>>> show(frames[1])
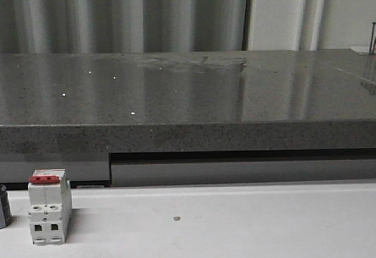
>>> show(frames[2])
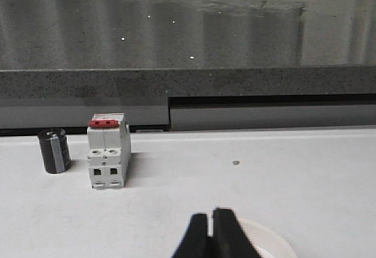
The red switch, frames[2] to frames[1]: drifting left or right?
Left.
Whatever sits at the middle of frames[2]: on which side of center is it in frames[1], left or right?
Left.
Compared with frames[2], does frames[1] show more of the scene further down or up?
Up.
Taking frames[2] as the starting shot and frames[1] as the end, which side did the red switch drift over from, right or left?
Right.
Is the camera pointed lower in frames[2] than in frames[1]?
Yes.
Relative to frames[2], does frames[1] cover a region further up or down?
Up.
